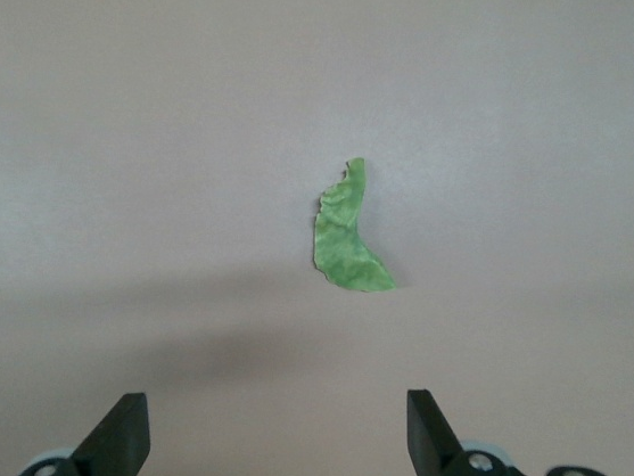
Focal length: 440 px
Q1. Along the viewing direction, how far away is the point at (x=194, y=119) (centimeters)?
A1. 46.3 cm

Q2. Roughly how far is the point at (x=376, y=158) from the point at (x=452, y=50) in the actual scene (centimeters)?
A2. 13.9 cm

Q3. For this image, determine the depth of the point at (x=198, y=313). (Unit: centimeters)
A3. 47.2 cm

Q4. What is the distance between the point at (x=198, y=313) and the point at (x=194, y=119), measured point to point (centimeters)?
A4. 20.8 cm

